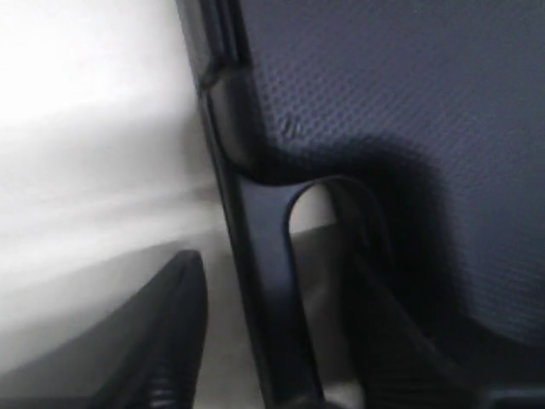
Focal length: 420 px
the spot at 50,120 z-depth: 4.9 in
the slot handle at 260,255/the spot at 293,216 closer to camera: the slot handle at 260,255
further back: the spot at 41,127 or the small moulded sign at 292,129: the spot at 41,127
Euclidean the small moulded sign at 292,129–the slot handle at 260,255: 1.4 in
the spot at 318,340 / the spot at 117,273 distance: 2.8 in
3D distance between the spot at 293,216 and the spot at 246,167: 2.1 in
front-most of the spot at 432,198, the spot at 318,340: the spot at 432,198
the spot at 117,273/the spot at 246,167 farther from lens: the spot at 117,273
